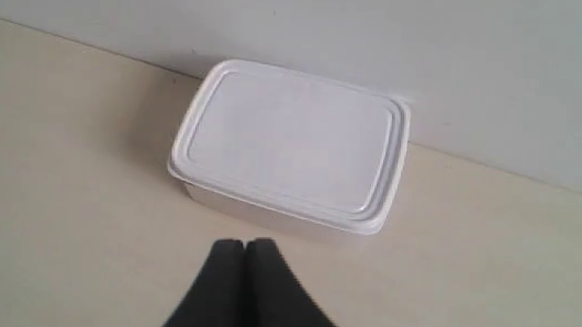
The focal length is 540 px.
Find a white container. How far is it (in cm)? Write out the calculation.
Location: (292, 151)
Opposite edges: (181, 124), (398, 178)
Span in the image = sqrt((398 - 181)^2 + (178 - 124)^2) = 224 px
Actual span ≈ 18.8 cm
Depth = focal length * actual span / span in the image = 540 * 18.8 / 224 = 45.3 cm
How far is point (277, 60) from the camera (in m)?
0.49
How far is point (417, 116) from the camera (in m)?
0.47
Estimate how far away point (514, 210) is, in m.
0.47
